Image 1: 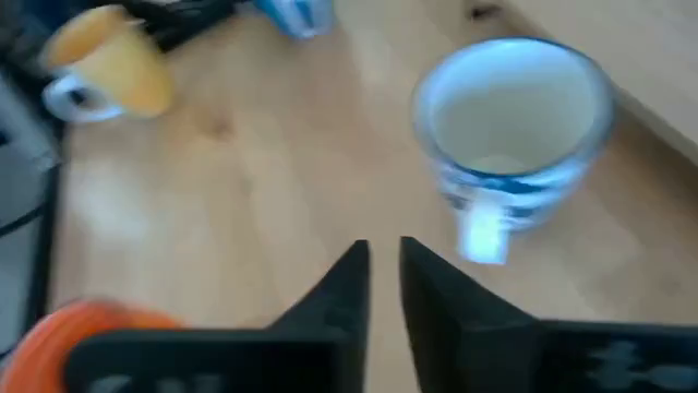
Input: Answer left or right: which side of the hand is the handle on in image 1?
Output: Left
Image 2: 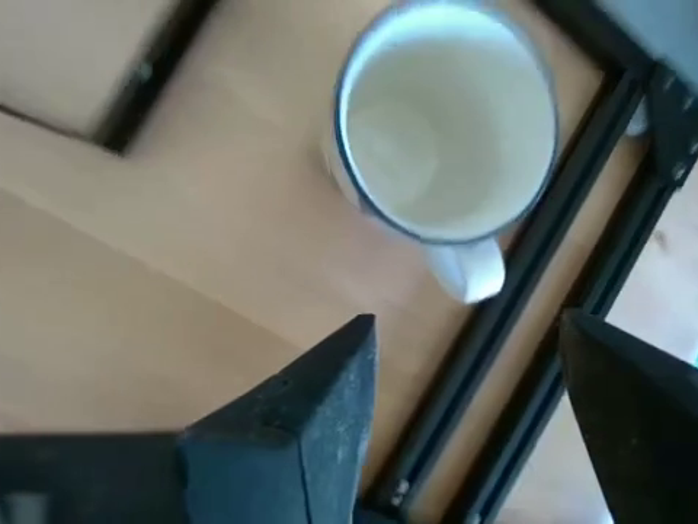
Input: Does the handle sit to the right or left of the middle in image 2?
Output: Right
